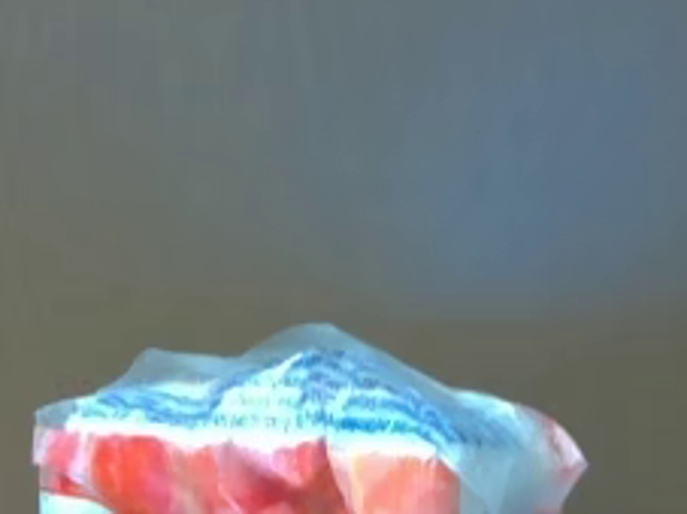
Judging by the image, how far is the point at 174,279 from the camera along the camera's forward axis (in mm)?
244

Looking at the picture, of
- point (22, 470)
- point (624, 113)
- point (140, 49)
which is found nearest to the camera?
point (624, 113)

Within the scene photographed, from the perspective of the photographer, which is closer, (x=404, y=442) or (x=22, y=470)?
(x=404, y=442)

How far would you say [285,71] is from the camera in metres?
0.211

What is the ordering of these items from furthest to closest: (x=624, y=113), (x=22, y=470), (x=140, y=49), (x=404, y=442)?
1. (x=22, y=470)
2. (x=140, y=49)
3. (x=624, y=113)
4. (x=404, y=442)

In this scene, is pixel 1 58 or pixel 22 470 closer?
pixel 1 58

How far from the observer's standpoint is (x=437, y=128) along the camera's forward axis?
204 mm

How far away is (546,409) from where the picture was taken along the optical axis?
225 mm

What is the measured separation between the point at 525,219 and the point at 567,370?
3.8 cm

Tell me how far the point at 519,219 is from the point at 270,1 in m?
0.069

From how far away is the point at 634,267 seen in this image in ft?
0.664

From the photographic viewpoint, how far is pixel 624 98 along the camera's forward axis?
0.617ft

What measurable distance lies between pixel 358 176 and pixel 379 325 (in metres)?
0.037

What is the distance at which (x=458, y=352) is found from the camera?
22.6 cm

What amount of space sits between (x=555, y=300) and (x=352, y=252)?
1.85 inches

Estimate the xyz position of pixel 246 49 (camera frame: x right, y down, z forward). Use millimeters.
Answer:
(-20, -44, 212)

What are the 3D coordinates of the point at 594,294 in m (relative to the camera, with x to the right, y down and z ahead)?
(0.054, 0.008, 0.208)

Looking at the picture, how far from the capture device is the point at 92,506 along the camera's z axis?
0.367ft

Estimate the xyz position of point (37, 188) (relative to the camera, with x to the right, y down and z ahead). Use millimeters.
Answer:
(-74, -17, 247)

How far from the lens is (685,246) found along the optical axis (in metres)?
0.197

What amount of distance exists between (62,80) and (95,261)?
0.046 metres

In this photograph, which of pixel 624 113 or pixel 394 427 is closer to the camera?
pixel 394 427

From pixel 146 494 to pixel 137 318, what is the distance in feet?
0.494
